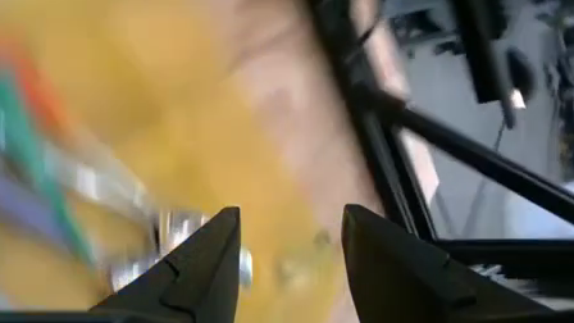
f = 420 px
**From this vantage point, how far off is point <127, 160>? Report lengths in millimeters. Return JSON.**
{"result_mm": 252}

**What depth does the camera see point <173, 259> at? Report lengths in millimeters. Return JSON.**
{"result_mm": 74}

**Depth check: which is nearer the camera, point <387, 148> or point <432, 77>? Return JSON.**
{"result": "point <387, 148>"}

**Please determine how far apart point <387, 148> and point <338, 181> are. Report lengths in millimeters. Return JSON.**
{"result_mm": 100}

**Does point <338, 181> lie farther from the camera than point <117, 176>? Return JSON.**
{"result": true}

